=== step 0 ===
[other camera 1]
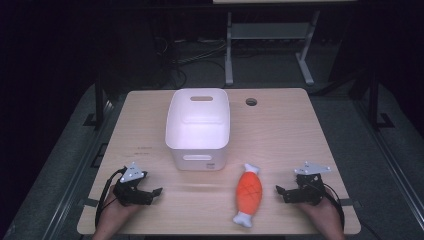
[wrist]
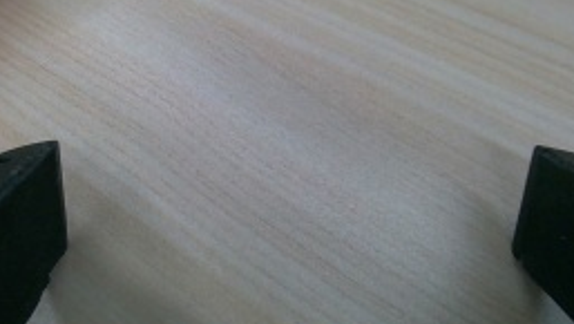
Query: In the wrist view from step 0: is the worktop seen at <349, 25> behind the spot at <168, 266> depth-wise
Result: Yes.
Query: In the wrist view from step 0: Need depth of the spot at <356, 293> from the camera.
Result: 9.8 cm.
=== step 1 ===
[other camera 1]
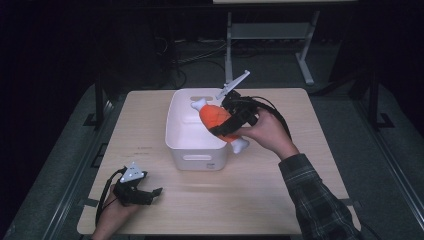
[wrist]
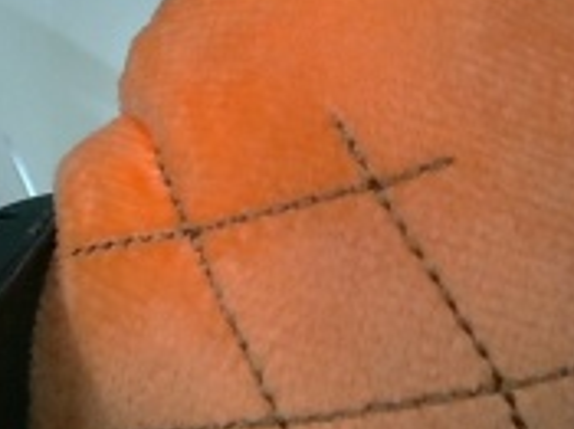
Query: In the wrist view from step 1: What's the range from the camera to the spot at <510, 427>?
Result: 6.4 cm.
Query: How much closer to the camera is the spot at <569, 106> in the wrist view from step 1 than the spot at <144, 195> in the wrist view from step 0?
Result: 3.3 cm.
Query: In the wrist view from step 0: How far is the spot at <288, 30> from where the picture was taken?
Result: 12.1 cm.
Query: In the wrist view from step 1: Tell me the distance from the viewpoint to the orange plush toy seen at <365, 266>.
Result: 6.3 cm.
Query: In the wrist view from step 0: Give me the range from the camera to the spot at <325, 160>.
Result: 10.8 cm.
